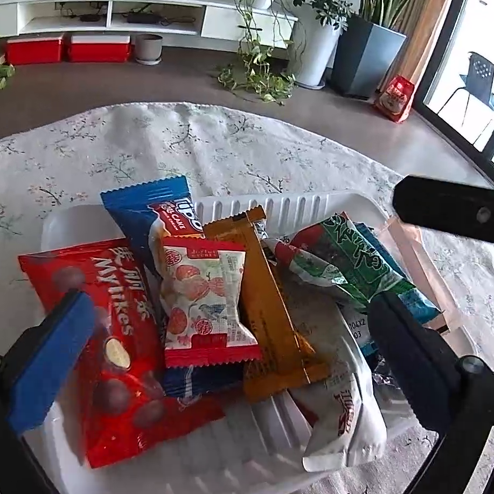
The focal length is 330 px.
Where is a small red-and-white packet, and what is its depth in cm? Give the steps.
Location: (206, 306)
Edge pixels: (161, 300), (239, 295)
Span in the image = √((239 − 161)² + (300 − 295)²) = 78 px
Real span ≈ 3.8 cm
Distance = focal length × real span / span in the image = 330 × 3.8 / 78 = 16.1 cm
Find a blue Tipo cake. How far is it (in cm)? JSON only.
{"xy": [155, 220], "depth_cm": 18.3}
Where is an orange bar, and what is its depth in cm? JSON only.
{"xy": [273, 317], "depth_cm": 15.6}
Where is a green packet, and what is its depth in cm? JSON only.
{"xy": [354, 268], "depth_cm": 17.1}
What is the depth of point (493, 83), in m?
1.760
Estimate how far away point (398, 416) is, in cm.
16.2
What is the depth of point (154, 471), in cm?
11.9
